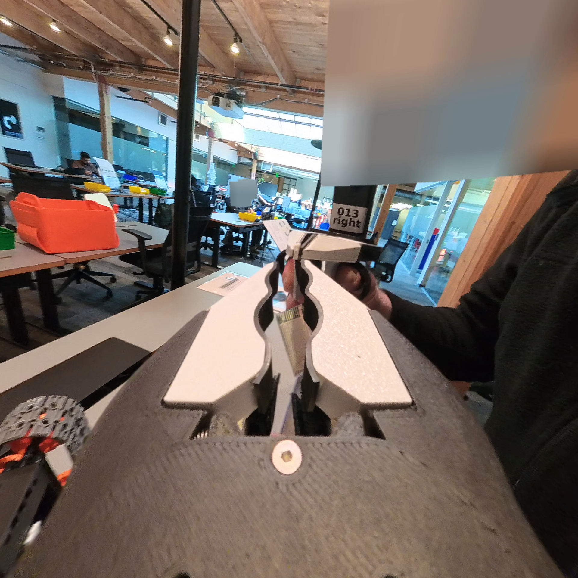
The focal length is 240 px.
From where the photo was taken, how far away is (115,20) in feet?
12.346

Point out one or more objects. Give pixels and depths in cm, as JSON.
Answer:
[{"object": "black pole", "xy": [187, 141], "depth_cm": 75.7}, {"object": "black mat", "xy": [94, 362], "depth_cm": 41.8}, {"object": "toy-brick wheel assembly", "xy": [40, 419], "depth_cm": 19.1}, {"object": "grey table", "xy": [175, 300], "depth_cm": 67.6}, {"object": "thin white flat strip", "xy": [292, 337], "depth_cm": 14.6}]

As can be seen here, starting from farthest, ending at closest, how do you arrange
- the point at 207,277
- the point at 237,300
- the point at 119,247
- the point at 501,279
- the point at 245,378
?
1. the point at 119,247
2. the point at 207,277
3. the point at 501,279
4. the point at 237,300
5. the point at 245,378

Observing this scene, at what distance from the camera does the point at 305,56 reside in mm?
4032

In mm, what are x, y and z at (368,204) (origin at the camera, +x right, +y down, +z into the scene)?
(87, -91, 262)

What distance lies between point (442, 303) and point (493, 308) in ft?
2.366

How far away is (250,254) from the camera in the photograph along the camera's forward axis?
4.939 metres

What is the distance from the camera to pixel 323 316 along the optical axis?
0.092m

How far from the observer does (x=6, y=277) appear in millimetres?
1236

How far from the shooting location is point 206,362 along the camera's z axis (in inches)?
2.90

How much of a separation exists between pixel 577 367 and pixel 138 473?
0.294 metres

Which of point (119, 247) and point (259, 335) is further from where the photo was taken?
point (119, 247)

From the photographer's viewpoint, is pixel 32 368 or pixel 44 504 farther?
pixel 32 368

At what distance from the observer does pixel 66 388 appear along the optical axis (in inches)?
14.31

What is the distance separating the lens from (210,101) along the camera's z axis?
185.31 inches

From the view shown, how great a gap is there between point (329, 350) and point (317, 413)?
291mm

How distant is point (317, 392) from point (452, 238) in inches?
236.73

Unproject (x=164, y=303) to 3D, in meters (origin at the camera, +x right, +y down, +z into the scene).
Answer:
(-0.330, 0.040, 0.645)
